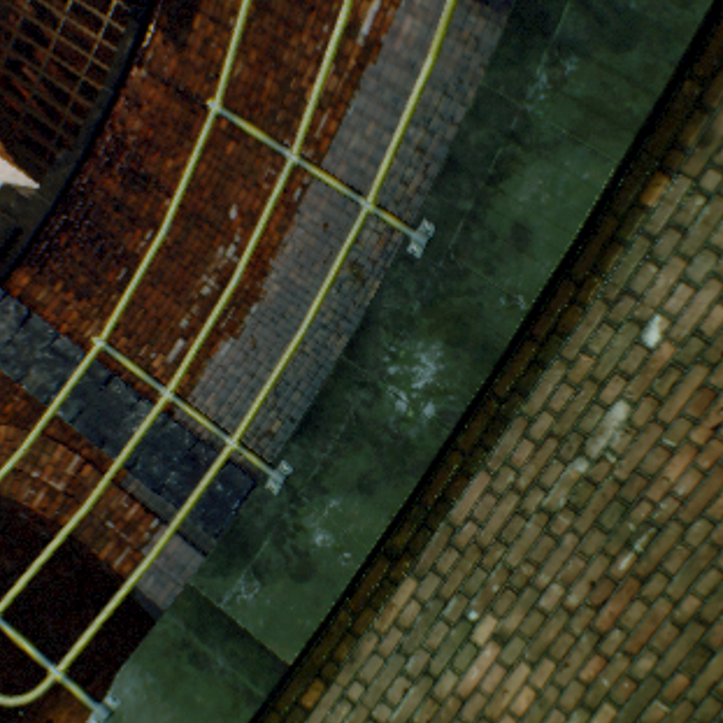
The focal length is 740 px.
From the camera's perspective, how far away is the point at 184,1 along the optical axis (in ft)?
25.5

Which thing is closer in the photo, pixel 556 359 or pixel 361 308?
pixel 556 359

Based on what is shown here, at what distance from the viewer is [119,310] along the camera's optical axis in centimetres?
415

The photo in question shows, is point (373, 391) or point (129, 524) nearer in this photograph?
point (373, 391)

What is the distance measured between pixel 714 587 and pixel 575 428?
103 centimetres

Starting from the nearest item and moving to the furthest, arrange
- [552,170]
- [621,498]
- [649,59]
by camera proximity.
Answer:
[649,59] < [552,170] < [621,498]

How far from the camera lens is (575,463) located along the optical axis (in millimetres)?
3737

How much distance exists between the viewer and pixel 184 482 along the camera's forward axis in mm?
7391

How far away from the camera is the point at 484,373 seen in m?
3.52

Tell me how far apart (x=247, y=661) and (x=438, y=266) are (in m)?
2.19

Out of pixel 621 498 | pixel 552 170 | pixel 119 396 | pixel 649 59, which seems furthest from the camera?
pixel 119 396

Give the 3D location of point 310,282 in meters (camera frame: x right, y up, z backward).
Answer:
(-0.50, 0.78, -7.58)

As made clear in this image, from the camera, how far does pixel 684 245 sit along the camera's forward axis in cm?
330

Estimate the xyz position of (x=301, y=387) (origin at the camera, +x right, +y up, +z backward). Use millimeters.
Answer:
(-599, -275, -7563)

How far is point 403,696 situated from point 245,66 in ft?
20.3

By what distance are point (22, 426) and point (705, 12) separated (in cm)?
741

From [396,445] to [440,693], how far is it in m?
1.38

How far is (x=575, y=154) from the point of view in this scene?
3.10 m

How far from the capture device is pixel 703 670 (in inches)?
140

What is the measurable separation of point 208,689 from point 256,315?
457 cm

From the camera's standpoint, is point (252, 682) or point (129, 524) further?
point (129, 524)

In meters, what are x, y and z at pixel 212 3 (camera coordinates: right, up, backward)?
(-1.46, 3.54, -7.65)

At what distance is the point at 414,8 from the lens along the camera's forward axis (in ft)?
22.0
